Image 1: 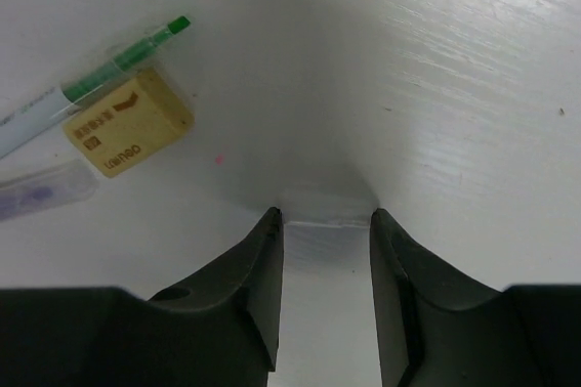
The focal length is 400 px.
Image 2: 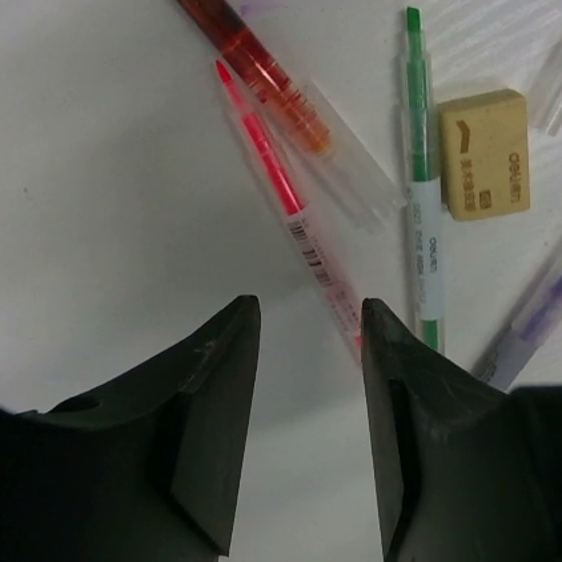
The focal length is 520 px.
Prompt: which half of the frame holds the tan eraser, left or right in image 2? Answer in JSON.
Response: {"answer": "right"}

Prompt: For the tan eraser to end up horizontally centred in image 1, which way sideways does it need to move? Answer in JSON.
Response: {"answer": "right"}

